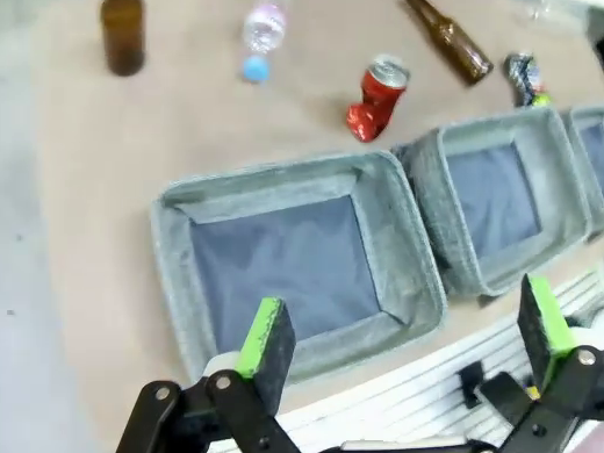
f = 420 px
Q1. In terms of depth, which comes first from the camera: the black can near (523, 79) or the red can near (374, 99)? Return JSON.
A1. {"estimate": "red can"}

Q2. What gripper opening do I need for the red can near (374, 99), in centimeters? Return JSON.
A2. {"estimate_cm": 4.4}

